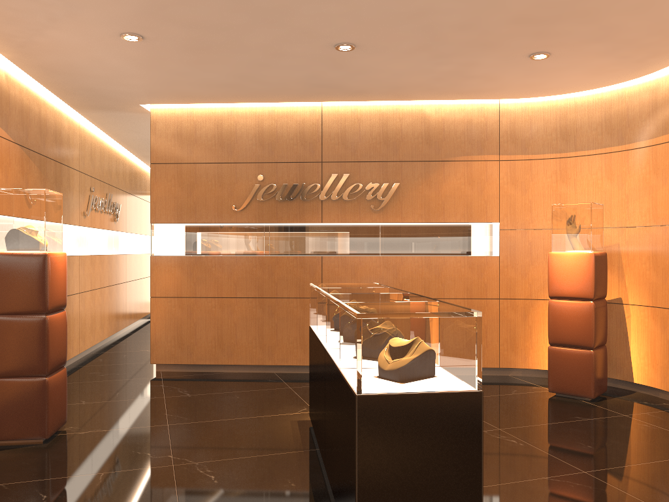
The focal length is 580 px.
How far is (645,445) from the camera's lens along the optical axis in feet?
14.8

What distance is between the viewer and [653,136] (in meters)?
5.97

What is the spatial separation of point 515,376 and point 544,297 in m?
1.02

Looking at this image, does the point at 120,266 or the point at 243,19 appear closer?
the point at 243,19

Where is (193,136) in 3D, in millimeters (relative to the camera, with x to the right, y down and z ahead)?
(-1755, -1415, 7190)

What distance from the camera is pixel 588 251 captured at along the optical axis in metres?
5.82

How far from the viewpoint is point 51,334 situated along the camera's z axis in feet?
15.1

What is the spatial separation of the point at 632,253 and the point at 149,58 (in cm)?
531

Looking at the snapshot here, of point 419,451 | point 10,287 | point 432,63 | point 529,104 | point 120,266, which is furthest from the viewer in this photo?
point 120,266

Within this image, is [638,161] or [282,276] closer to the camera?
[638,161]

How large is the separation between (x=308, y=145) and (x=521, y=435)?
4.11 m

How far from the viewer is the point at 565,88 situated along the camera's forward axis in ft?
21.1

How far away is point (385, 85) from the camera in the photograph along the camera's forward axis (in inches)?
249

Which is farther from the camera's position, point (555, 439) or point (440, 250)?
point (440, 250)

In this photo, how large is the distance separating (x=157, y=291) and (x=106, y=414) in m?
2.11

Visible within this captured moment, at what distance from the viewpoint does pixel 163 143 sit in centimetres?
721

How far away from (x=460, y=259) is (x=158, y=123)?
4087 mm

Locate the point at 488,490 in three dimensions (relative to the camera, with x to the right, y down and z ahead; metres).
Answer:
(0.97, 1.51, 3.65)

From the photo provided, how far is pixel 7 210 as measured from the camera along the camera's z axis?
4.53 m

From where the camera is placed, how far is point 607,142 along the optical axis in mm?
6443

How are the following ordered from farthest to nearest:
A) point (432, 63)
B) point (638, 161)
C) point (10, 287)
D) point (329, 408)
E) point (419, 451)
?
point (638, 161), point (432, 63), point (10, 287), point (329, 408), point (419, 451)

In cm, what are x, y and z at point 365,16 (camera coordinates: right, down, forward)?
(24, -180, 444)

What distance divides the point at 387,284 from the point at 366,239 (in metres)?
0.61
